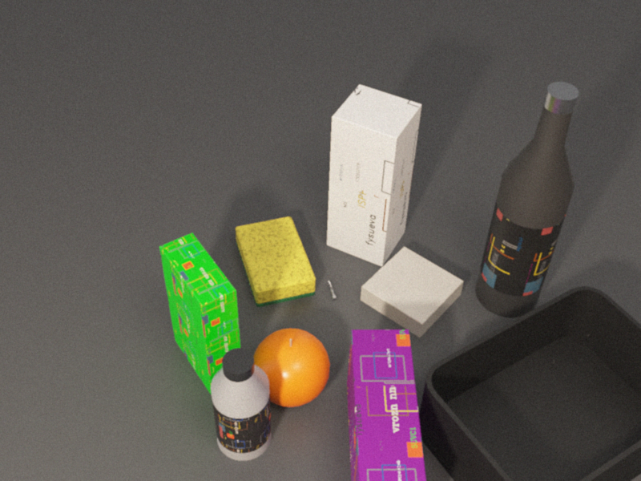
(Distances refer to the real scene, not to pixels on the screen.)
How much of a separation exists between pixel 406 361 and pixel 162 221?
1.388 ft

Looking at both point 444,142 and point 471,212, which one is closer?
point 471,212

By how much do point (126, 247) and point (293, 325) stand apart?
0.25 meters

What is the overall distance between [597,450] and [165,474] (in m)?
0.45

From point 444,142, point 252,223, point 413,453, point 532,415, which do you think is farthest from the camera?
point 444,142

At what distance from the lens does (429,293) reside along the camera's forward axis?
3.242ft

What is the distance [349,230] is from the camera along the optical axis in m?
1.04

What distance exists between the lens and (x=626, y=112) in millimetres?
1286

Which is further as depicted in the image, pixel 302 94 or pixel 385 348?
pixel 302 94

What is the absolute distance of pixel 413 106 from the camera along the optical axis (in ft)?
3.10

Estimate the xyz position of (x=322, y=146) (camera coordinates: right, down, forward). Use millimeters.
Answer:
(3, -136, 1214)

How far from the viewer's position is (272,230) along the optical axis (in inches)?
41.32

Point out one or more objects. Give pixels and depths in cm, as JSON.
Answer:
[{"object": "sponge", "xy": [275, 261], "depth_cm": 101.3}]

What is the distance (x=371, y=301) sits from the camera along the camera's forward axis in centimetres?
99.8

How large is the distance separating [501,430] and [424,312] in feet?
0.53

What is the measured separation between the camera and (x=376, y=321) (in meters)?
0.99

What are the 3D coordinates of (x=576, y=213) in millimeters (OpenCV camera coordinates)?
(344, -36, 1127)

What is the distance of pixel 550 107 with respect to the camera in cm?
81.2
